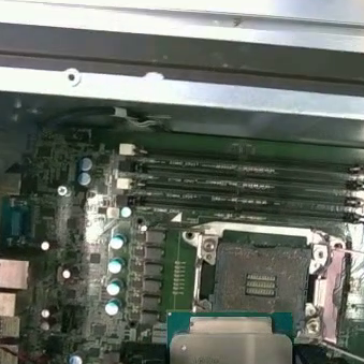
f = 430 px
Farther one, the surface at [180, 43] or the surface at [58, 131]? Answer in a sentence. Between the surface at [180, 43] and the surface at [58, 131], the one lying at greater depth is the surface at [58, 131].
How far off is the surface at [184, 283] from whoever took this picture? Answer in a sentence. From the lens, the surface at [184, 283] is about 0.270 m away.
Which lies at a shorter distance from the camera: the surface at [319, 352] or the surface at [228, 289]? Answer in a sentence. Between the surface at [319, 352] and the surface at [228, 289], the one more in the foreground is the surface at [319, 352].
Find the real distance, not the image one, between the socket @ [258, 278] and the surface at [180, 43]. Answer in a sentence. The 3D distance between the socket @ [258, 278] and the surface at [180, 43] comes to 0.184 m.
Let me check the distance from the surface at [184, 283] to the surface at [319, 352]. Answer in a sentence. The distance of the surface at [184, 283] from the surface at [319, 352] is about 0.141 m.
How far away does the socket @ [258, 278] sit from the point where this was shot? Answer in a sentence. The camera sees the socket @ [258, 278] at a depth of 0.266 m.
